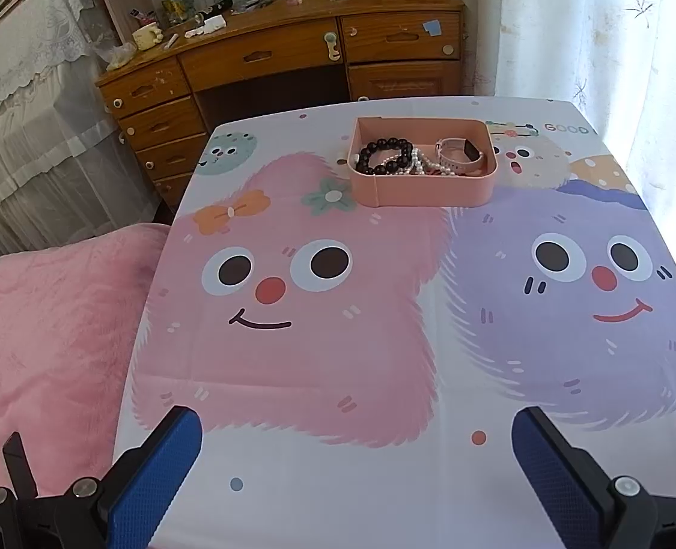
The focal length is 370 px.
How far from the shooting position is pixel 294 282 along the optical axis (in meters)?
0.390

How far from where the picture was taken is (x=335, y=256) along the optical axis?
15.76 inches

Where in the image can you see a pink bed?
[8,351]

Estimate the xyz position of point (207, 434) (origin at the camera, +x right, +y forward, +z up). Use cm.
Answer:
(-12.5, 31.0, -14.8)

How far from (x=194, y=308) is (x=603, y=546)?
1.349ft

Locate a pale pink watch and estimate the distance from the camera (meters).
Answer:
(457, 151), 0.469 meters

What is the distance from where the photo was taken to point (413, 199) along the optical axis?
41.7cm

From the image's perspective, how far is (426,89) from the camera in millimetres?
997

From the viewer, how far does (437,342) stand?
12.76 inches

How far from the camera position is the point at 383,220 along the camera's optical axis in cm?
42.0

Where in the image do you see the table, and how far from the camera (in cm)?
[368, 495], 25.9 cm

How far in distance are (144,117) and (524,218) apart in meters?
1.222

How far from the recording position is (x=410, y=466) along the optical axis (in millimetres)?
267

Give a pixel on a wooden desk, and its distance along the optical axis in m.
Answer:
(278, 57), 0.932 m

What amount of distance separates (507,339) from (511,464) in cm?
11.6

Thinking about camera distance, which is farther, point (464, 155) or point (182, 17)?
point (182, 17)

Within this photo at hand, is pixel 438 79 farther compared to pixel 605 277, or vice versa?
pixel 438 79

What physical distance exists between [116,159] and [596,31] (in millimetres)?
1504

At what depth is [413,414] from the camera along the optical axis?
292mm

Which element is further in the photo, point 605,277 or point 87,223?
point 87,223

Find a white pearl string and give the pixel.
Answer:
(418, 162)

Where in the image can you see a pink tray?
(421, 192)

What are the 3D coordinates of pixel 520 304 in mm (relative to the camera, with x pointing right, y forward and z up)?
(177, 330, -28)
